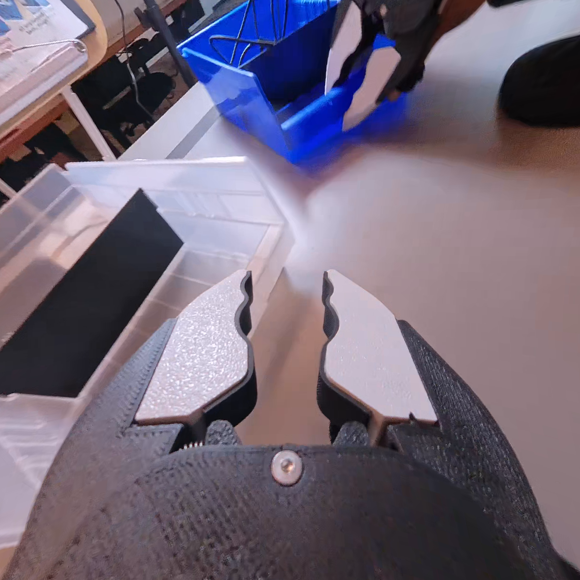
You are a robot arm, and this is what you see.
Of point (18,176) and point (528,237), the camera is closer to point (528,237).
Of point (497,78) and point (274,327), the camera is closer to point (274,327).
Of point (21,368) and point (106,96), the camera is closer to point (21,368).
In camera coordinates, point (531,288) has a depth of 17.5 cm.
